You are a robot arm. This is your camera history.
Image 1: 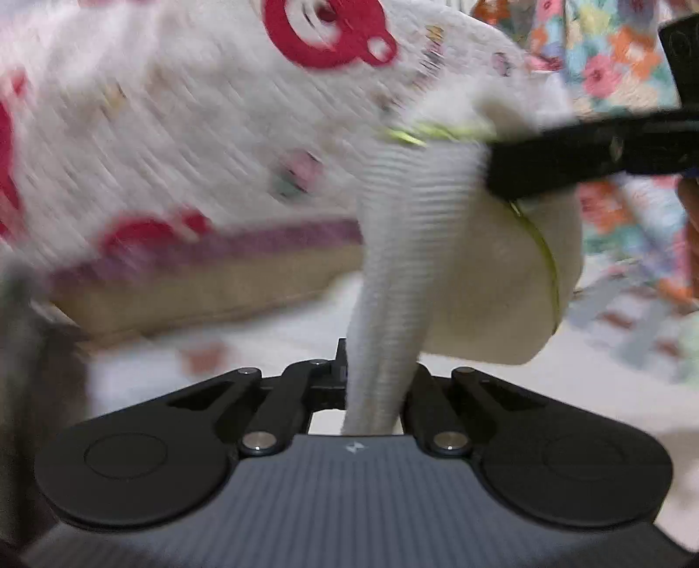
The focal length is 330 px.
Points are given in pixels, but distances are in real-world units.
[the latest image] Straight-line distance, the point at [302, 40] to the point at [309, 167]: 7.8 in.
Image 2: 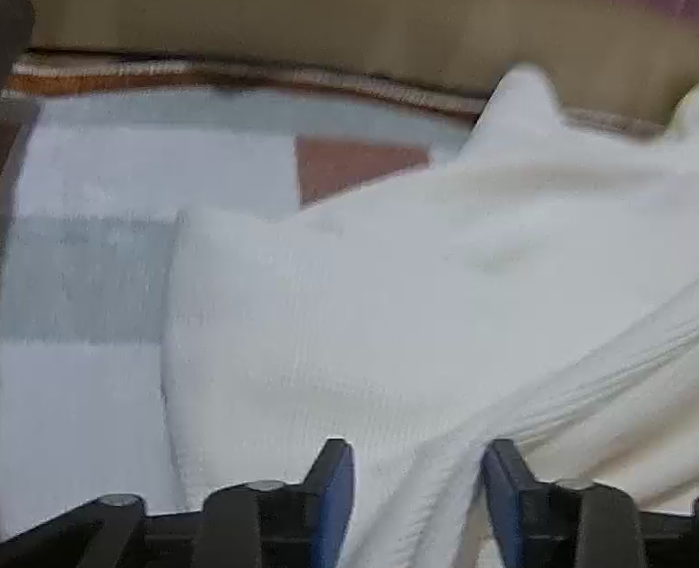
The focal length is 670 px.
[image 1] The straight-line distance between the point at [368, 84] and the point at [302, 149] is 6.0 in.
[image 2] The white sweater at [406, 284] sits 9.3 in from the camera.
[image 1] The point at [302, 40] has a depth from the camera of 15.2 in.
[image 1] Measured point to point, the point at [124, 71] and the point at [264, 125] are 8.6 in apart.
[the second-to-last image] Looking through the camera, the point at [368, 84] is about 17.8 in away.
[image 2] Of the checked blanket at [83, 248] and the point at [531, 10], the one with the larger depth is the point at [531, 10].
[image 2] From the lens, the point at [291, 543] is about 4.0 in away.
